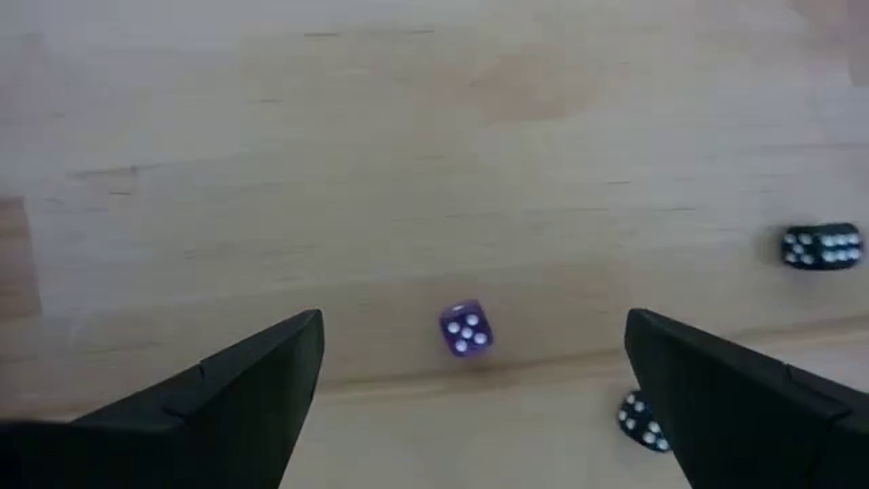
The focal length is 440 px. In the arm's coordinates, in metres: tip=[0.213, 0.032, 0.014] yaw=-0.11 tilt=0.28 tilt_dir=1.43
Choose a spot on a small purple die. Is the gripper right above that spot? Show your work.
Small purple die: at (466, 328)
Where the gripper would land: (470, 304)
Gap right in the picture ≈ -0.002 m
Gap up in the picture ≈ -0.007 m
Picture right, in the arm's axes = (cos(yaw), sin(yaw)) = (cos(-0.11), sin(-0.11)) = (0.994, -0.110)
Picture up, in the arm's axes = (-sin(yaw), cos(yaw)) = (0.110, 0.994)
Move = gap right * picture right + gap up * picture up = -0.002 * (0.994, -0.110) + (-0.007) * (0.110, 0.994) = (-0.003, -0.007) m
Target = tip + move = (0.213, 0.032) + (-0.003, -0.007) = (0.210, 0.025) m
Length of the move = sqrt((-0.003)^2 + (-0.007)^2) = 0.008 m
Lined up (within 0.02 m)? 0.008 < 0.02, so yes
